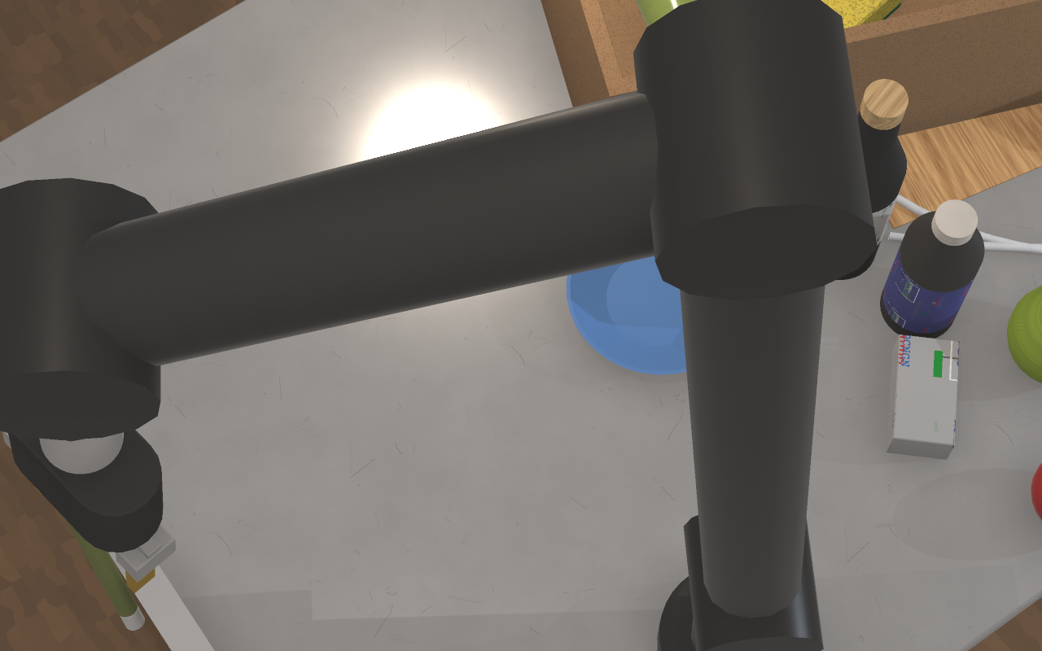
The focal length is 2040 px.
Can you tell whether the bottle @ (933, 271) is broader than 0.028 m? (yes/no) Yes.
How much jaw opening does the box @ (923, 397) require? 0.05 m.
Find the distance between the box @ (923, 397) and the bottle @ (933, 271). 0.10 m.
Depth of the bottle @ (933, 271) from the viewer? 1.46 m.
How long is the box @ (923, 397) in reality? 0.09 m.
